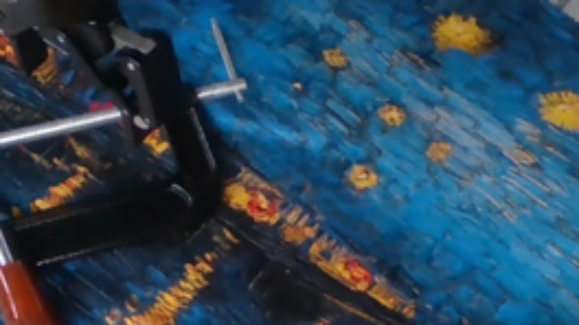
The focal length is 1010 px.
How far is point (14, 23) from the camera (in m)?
0.59
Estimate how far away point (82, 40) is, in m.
0.56
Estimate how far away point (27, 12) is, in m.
0.52
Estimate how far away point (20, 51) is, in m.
0.64
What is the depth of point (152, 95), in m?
0.56
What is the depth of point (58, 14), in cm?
52.1
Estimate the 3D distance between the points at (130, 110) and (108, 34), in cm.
5.4
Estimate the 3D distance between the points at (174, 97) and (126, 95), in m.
0.03
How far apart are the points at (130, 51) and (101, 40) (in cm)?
2.2
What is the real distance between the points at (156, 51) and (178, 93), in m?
0.04
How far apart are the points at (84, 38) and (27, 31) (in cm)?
9.0
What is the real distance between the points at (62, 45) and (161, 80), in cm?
5.8
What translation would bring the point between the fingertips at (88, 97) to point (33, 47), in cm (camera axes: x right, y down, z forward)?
-3.4, -3.2, -0.2
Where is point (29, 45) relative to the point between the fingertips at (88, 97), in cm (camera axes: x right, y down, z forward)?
-3.6, -3.3, -0.7
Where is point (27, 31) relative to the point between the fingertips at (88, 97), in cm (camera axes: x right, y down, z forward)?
-3.5, -3.9, -1.6
